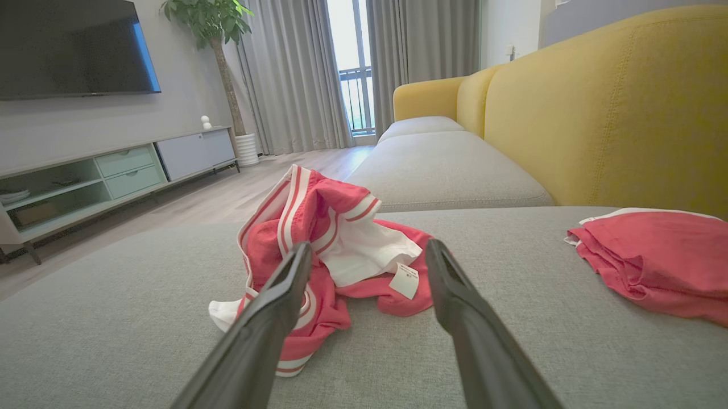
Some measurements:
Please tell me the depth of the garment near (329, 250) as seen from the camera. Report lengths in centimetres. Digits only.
27.3

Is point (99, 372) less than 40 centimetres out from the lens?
Yes

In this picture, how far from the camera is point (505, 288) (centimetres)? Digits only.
27.9

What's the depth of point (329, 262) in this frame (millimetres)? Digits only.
271

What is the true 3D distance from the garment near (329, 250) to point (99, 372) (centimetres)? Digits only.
24.7

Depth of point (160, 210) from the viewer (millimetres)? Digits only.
2121

